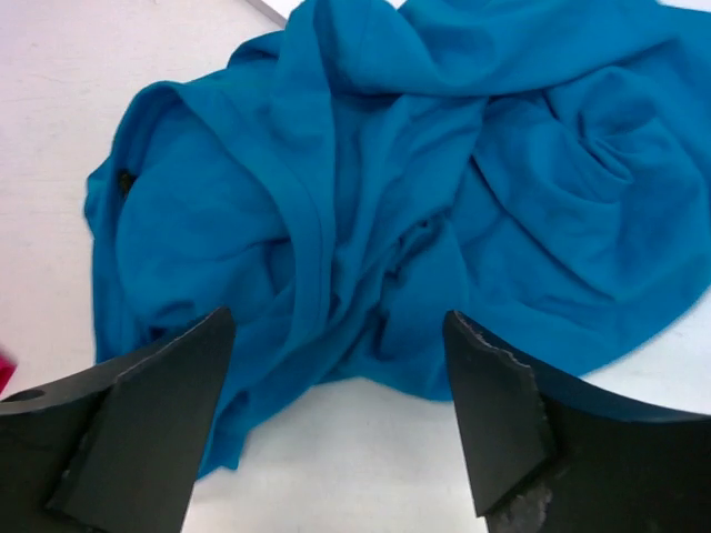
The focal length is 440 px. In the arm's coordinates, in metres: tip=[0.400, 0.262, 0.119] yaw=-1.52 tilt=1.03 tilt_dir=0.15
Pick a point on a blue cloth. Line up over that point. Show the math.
Blue cloth: at (383, 169)
Where the gripper would land: (363, 324)
Gap right in the image ≈ 0.012 m
Gap up in the image ≈ 0.067 m
Image right, in the arm's axes = (cos(yaw), sin(yaw)) = (cos(-1.52), sin(-1.52)) = (0.051, -0.999)
Image up, in the arm's axes = (-sin(yaw), cos(yaw)) = (0.999, 0.051)
Move = gap right · image right + gap up · image up = 0.012 · (0.051, -0.999) + 0.067 · (0.999, 0.051) = (0.068, -0.009) m
Target = tip + move = (0.400, 0.262) + (0.068, -0.009) = (0.468, 0.253) m
Length of the move = √(0.068² + (-0.009)²) = 0.069 m
Lined up before the move (within 0.02 m)? 0.069 ≥ 0.02, so no
